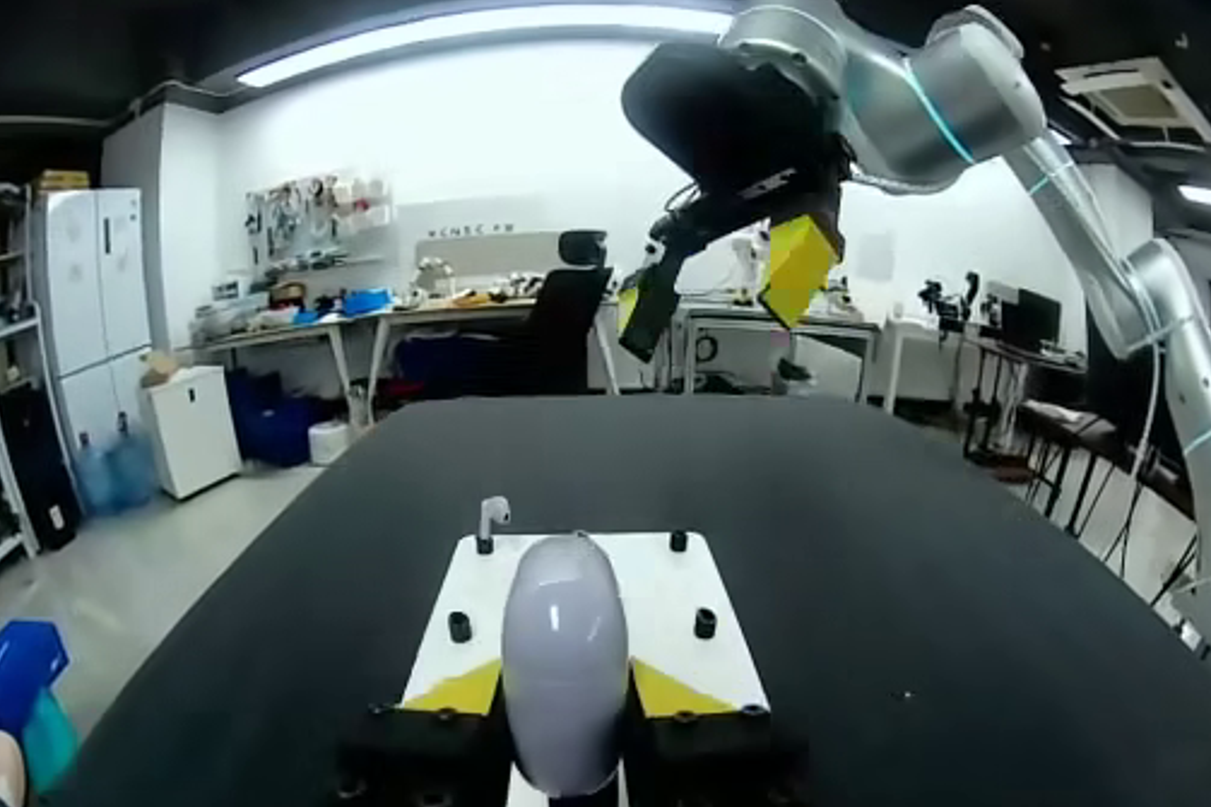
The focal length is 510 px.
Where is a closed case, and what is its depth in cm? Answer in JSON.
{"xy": [564, 656], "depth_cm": 8.1}
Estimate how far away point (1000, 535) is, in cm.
31.2
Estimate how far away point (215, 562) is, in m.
1.598
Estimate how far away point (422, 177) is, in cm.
266.1
